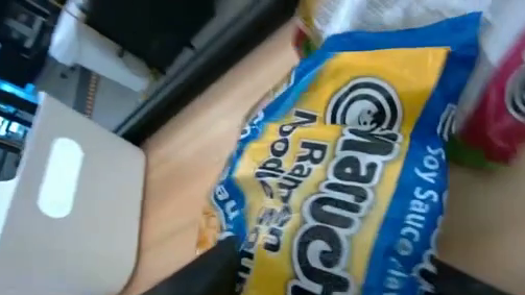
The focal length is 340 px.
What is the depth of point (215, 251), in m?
0.090
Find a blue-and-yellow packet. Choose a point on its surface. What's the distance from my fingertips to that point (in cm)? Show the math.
Where the fingertips would meet: pixel (312, 246), depth ~ 10.9 cm
Blue-and-yellow packet: pixel (328, 197), depth ~ 7.9 cm
Forward = object depth - fingertip depth = 7.9 - 10.9 = -3.0 cm
Right of the fingertips ~ 0.1 cm
Down from the fingertips ~ -1.7 cm
Straight-line distance = sqrt(forward**2 + right**2 + down**2) = sqrt((-3.0)**2 + 0.1**2 + (-1.7)**2) = 3.4 cm
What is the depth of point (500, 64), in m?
0.101
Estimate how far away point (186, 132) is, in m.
0.267
